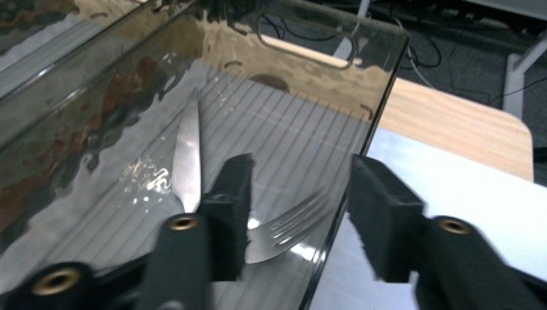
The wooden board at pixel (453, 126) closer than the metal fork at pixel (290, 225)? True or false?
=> false
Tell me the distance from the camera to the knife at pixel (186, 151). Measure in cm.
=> around 21.5 cm
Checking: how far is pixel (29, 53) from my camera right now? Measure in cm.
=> around 28.1 cm
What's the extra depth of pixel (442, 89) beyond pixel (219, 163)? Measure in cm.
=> around 102.6 cm
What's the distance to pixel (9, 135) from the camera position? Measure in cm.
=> around 15.4 cm
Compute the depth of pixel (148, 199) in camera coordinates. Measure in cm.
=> around 19.6 cm
